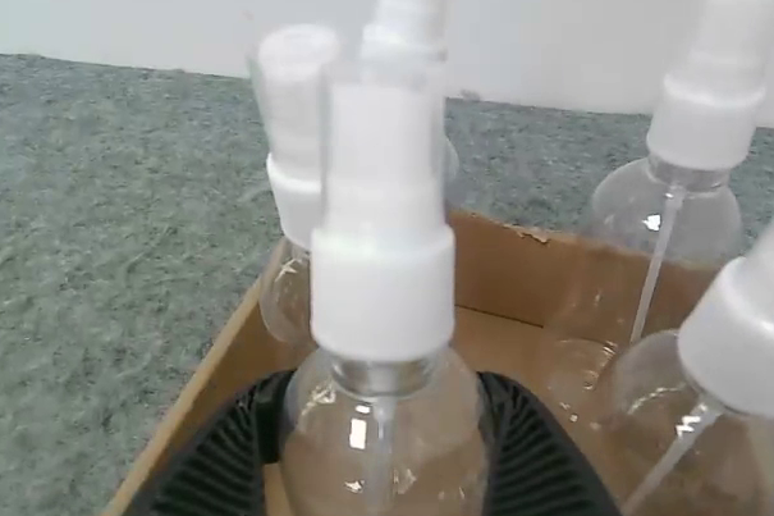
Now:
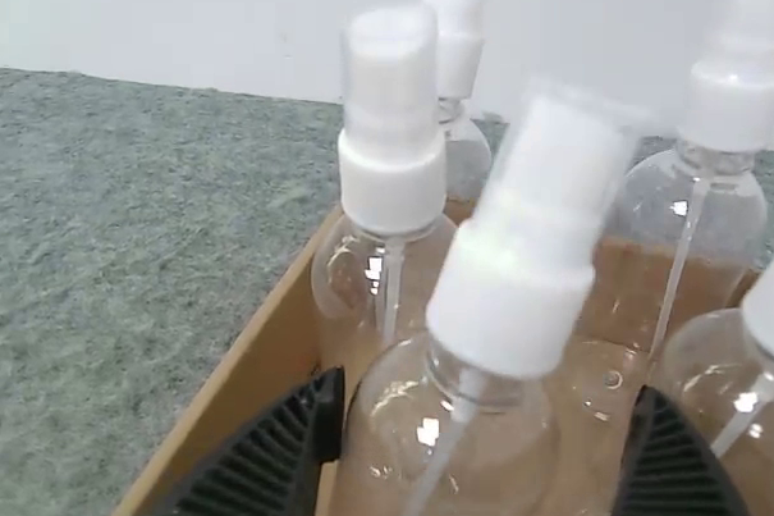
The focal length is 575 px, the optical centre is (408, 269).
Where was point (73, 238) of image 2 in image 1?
[36, 241]
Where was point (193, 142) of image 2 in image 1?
[160, 130]
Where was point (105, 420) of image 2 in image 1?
[75, 437]
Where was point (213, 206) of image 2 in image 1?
[181, 202]
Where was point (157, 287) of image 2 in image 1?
[125, 292]
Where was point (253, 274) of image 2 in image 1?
[225, 276]
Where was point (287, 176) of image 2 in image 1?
[258, 166]
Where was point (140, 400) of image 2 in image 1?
[110, 415]
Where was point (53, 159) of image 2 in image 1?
[13, 153]
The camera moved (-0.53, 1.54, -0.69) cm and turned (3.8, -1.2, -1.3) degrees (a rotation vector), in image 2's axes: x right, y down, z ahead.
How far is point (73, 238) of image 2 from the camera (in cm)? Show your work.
Match in image 1: (36, 241)
Lens distortion: small
With the camera's turn undone = (36, 241) rotated by (-3.8, 1.2, 1.3) degrees = (54, 271)
Disparity in y = 271 - 238 = 33 px
Pixels from centre = 271 - 269 = 2 px
Depth = (focal length * move down - pixels from centre * move ahead) / disparity = (575 * 1.54 - 2 * (-0.69)) / 33 = (885.5 - (-1.38)) / 33 = 886.88 / 33 = 26.9 cm
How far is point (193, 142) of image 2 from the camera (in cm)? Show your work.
Match in image 1: (160, 130)
Lens distortion: small
With the camera's turn undone = (160, 130) rotated by (-3.8, 1.2, 1.3) degrees = (180, 165)
Disparity in y = 165 - 142 = 23 px
Pixels from centre = 165 - 269 = -104 px
Depth = (focal length * move down - pixels from centre * move ahead) / disparity = (575 * 1.54 - (-104) * (-0.69)) / 23 = (885.5 - 71.76) / 23 = 813.74 / 23 = 35.4 cm
